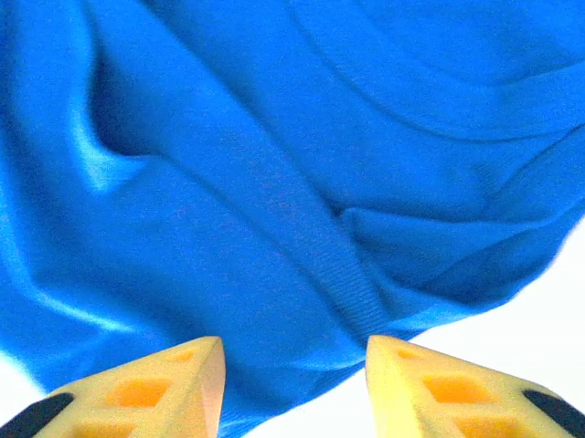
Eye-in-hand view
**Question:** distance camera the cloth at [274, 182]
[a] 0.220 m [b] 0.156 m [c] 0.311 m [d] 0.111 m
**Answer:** b

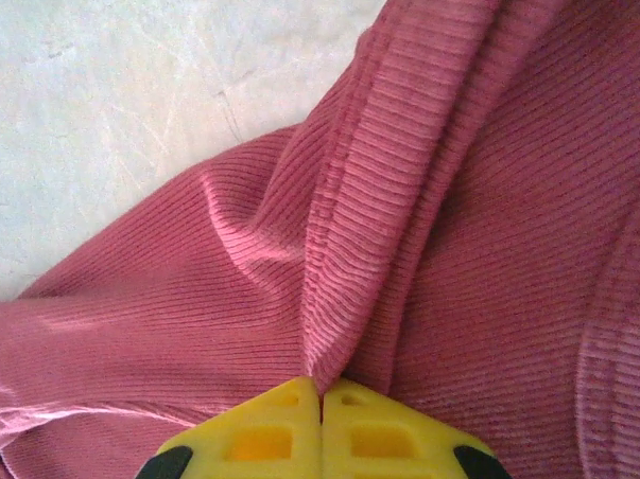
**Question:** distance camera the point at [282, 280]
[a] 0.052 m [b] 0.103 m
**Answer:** b

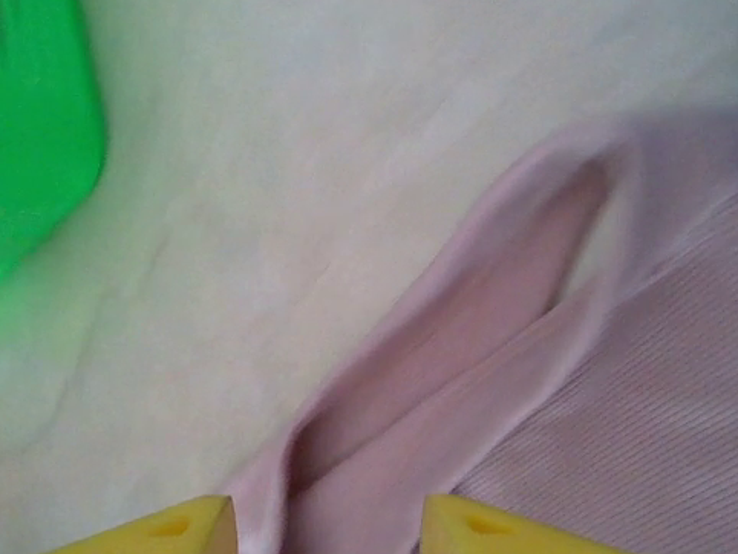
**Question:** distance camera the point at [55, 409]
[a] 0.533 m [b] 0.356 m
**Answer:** b

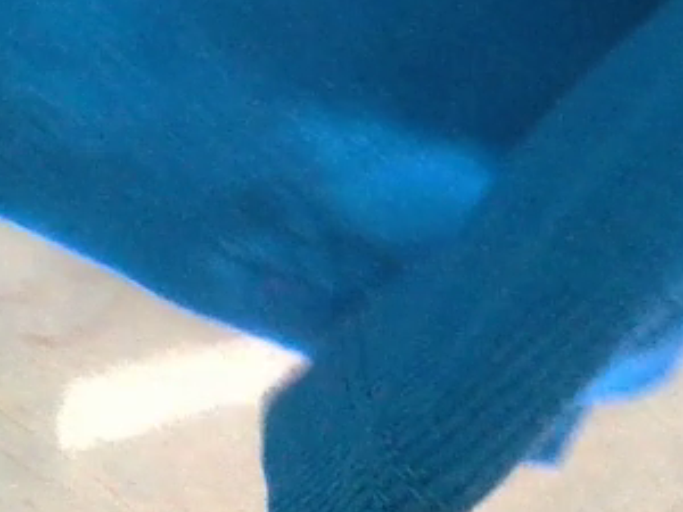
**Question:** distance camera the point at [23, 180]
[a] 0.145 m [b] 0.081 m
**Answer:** a

